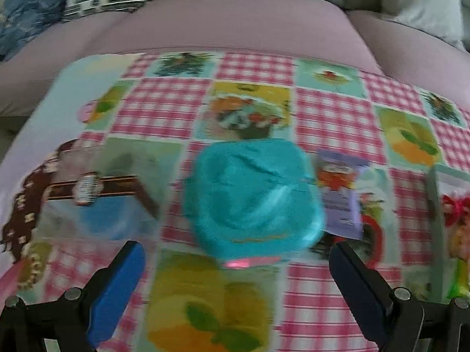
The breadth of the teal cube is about 0.089 metres.
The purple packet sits 0.206 metres from the camera.
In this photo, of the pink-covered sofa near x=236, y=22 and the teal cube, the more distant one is the pink-covered sofa.
